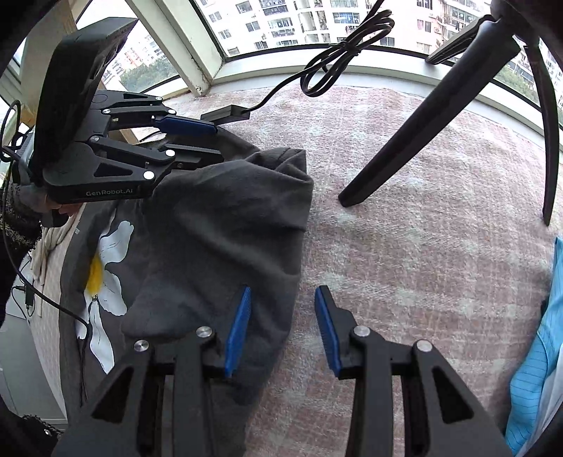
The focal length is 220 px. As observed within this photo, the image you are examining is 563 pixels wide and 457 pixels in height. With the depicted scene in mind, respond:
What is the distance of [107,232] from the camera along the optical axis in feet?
0.621

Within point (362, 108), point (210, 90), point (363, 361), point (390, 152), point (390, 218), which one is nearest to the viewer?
point (363, 361)

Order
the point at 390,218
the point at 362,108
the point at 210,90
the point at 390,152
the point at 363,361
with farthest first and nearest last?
the point at 210,90 → the point at 362,108 → the point at 390,218 → the point at 390,152 → the point at 363,361

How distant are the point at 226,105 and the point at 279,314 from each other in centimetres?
23.1

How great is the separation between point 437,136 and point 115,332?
0.324 m

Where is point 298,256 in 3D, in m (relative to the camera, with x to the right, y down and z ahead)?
(0.009, 0.013, 0.125)

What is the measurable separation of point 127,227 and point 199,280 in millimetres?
121

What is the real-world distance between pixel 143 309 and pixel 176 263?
0.046 metres

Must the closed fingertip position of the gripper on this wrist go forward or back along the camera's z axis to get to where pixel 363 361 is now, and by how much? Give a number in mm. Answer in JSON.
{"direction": "back", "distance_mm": 69}

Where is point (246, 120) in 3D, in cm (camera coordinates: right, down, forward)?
(-3.6, -11.5, 19.4)

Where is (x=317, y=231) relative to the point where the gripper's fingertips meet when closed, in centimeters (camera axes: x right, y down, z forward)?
(2.2, -3.8, 0.9)

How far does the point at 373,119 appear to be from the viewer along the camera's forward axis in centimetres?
15.4

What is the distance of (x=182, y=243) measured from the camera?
139mm

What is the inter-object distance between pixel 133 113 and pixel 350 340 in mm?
208

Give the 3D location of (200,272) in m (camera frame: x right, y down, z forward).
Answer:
(-0.053, 0.025, 0.132)

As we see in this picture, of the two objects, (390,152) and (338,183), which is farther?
(338,183)

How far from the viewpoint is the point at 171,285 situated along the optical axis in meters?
0.136

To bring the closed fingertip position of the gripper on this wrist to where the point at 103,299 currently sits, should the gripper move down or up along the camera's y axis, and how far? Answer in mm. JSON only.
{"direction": "down", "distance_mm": 30}

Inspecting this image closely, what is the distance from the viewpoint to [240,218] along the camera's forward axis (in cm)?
12.6

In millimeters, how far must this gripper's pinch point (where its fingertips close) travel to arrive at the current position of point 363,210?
74

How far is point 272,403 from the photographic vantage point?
10.9 centimetres

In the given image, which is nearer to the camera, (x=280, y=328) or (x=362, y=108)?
(x=280, y=328)

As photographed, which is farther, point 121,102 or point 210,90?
point 210,90

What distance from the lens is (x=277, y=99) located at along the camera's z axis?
191mm

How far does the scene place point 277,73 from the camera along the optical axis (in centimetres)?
21.0

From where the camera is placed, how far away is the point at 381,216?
5.05 inches

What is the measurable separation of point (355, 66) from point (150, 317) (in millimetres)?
301
